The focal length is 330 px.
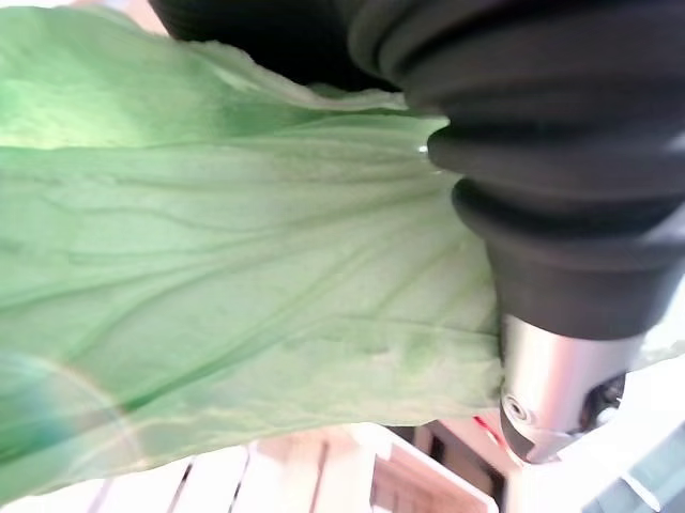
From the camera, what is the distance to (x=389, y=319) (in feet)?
0.310

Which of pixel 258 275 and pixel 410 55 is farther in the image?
pixel 258 275

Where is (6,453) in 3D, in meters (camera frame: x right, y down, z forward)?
(-0.087, 0.045, 0.083)

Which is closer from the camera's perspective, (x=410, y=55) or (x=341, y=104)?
(x=410, y=55)

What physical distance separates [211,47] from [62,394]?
0.344ft

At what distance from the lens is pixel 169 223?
0.284 ft

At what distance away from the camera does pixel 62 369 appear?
0.085 metres

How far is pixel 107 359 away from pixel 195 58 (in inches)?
3.47

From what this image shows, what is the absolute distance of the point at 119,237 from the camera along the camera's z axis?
8.4 centimetres

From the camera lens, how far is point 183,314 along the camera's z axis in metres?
0.088

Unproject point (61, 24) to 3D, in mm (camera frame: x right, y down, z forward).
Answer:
(-82, -72, 94)

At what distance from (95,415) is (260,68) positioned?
10.7 cm

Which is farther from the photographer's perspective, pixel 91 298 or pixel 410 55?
pixel 91 298

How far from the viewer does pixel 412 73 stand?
0.216ft

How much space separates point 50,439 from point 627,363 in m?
0.152

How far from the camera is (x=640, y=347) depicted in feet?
0.288

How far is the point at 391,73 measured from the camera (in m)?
0.071

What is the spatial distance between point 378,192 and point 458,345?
0.164 ft

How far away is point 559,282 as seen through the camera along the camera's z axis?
0.074 metres

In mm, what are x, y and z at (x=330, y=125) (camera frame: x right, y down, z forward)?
(-6, -45, 99)
